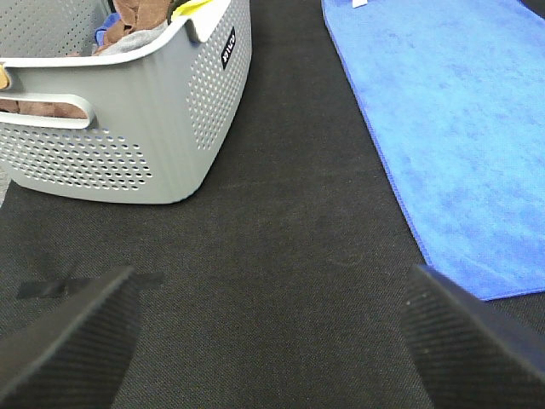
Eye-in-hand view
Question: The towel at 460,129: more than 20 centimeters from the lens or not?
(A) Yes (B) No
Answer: A

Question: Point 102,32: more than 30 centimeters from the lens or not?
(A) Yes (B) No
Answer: A

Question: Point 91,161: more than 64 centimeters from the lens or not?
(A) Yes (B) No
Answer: B

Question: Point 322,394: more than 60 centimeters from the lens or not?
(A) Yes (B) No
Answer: B

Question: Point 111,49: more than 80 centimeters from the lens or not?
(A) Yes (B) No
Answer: B

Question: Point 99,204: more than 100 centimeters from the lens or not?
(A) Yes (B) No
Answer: B

